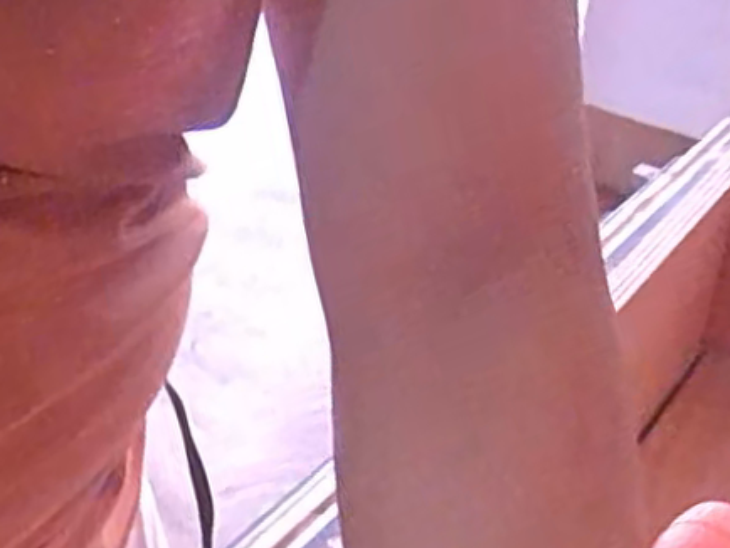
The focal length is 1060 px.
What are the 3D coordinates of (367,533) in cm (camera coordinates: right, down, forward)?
(0.1, 7.7, 31.6)

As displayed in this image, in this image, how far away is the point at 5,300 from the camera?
253 millimetres

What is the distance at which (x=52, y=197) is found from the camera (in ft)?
0.82

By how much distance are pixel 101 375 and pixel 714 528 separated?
199 millimetres

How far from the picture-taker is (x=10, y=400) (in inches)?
10.41

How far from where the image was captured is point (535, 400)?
29.5cm

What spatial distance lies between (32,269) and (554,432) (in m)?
0.14

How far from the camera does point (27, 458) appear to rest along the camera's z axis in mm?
280

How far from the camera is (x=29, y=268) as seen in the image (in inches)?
10.04

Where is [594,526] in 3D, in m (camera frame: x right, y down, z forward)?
(0.064, 0.070, 0.295)

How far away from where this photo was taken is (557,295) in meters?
0.29

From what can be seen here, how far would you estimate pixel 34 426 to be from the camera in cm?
27.6

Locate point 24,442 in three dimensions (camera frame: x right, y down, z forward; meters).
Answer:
(-0.087, 0.043, 0.275)

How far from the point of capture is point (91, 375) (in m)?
0.29
